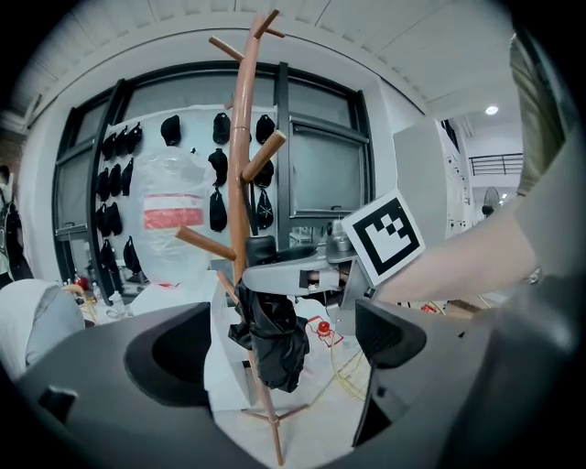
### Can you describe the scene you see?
A tall stand with pegs is in the middle of a bright room, with a crumpled black item hanging low beside it. Behind it are dark-framed windows and a pale panel with rows of black items hanging on it. A person's bare arm reaches in from the right, near a square black-and-white marker.

### I'd like the distance from the camera to pixel [177, 185]. [millimeters] Roughly is fine.
About 321 mm

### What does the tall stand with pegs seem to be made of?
Wood

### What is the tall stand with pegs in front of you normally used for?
It is normally used for hanging up things like coats, hats and bags.

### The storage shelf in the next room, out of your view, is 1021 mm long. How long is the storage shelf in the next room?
1021 mm

### Calculate the distance from the coat rack at [240, 175] to pixel [330, 169]. [millimeters] Roughly is fine.
About 1138 mm

